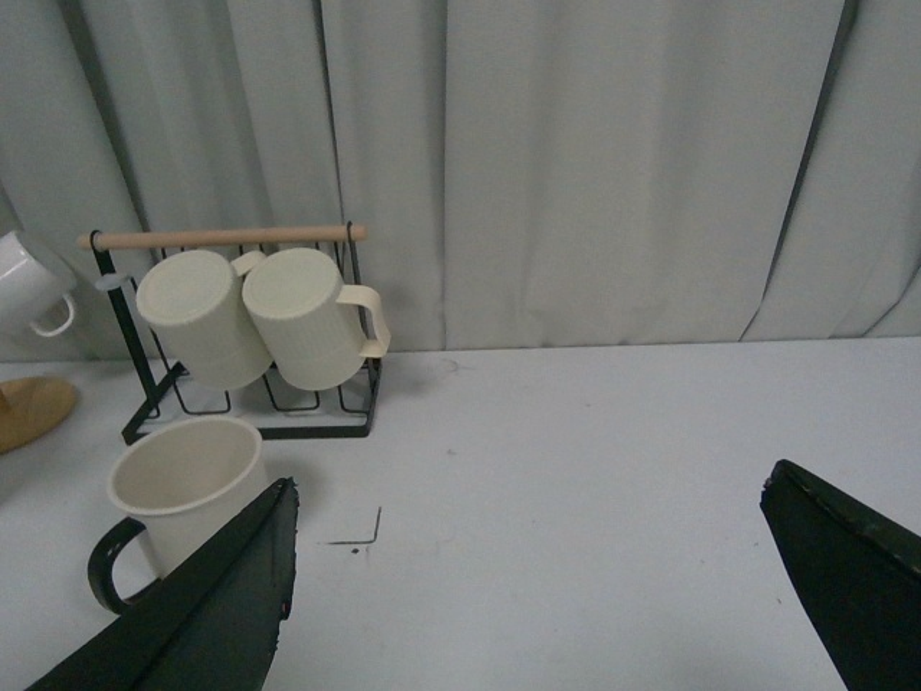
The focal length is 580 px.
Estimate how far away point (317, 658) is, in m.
0.344
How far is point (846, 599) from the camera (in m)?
0.081
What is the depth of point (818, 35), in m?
0.451
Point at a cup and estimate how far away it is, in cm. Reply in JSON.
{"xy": [36, 279], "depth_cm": 49.0}
